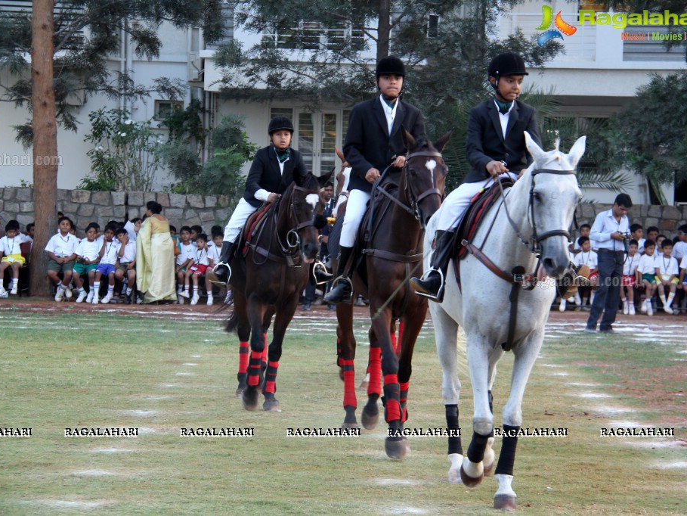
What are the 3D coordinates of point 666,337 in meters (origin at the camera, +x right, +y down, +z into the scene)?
(6.01, 1.47, 17.90)

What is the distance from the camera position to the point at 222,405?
9.92 metres

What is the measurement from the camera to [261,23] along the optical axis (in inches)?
865

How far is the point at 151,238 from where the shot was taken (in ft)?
72.9

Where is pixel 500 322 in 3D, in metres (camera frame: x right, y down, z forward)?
(1.10, 0.45, 6.73)

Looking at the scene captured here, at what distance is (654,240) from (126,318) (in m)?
12.7

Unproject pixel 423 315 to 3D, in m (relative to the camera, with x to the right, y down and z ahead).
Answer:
(0.72, 0.52, 8.64)

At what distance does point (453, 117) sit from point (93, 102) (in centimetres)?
1375

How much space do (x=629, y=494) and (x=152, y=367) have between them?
7.38 meters

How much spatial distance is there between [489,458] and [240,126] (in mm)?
19400

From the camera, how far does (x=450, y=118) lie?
21.0m

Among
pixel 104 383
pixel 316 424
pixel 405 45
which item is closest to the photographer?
pixel 316 424

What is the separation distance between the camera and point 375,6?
21.7 meters

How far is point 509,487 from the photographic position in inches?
252

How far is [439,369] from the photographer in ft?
43.3

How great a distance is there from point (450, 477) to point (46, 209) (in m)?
18.0

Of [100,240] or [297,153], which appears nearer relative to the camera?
[297,153]

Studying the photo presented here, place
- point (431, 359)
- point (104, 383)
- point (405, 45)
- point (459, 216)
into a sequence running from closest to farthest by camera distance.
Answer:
point (459, 216), point (104, 383), point (431, 359), point (405, 45)

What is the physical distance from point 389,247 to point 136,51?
18886 mm

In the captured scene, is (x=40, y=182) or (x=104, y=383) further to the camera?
(x=40, y=182)

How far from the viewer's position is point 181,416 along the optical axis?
9135mm

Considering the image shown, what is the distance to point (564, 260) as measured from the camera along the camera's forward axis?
19.4 feet

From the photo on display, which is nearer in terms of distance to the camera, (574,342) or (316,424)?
(316,424)
